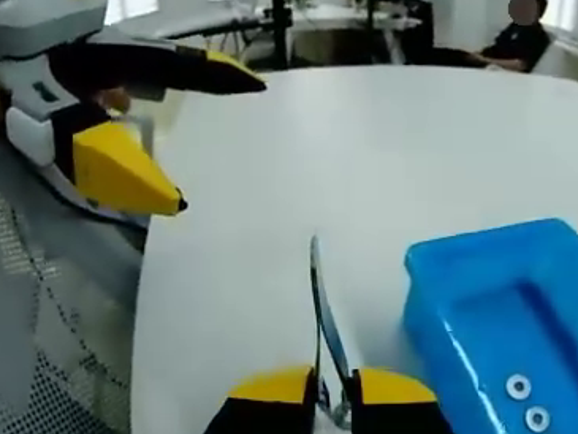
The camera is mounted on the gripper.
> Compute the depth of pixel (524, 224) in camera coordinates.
0.168 meters
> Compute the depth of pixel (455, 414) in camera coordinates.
0.121 meters
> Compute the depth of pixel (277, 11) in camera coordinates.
0.757 meters
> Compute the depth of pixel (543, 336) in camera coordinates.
0.155 meters
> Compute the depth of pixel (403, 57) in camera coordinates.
1.973 meters
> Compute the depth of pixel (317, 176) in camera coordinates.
0.319 meters
